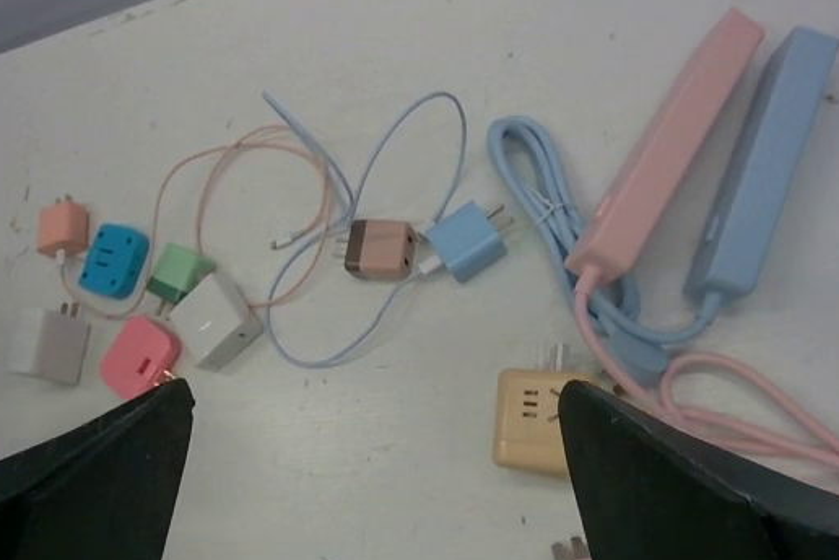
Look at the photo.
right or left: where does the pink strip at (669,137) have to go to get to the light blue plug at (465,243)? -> left
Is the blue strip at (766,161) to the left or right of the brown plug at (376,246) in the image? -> right
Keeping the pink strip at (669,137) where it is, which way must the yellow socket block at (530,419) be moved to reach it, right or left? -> right
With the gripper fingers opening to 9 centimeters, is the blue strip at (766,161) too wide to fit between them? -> Nope
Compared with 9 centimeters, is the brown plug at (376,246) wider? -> Nope
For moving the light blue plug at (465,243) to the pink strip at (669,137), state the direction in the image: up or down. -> up
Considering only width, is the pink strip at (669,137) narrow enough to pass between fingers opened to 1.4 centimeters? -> Nope
